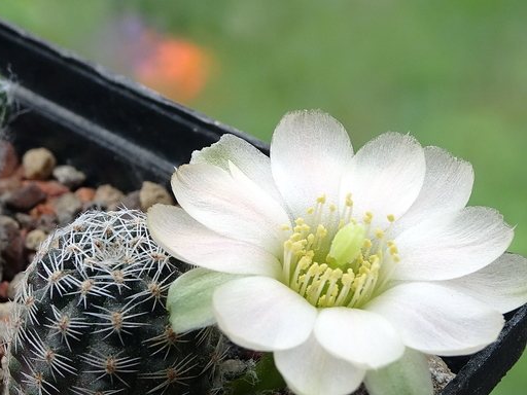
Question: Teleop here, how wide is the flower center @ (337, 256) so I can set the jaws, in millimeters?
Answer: Probably around 11 mm.

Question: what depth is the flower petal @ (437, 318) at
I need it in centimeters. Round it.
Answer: The flower petal @ (437, 318) sits about 11 cm away.

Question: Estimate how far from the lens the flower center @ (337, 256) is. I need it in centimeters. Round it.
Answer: Looks like 12 cm.

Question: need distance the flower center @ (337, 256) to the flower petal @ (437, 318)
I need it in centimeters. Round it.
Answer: Roughly 1 cm in a straight line.

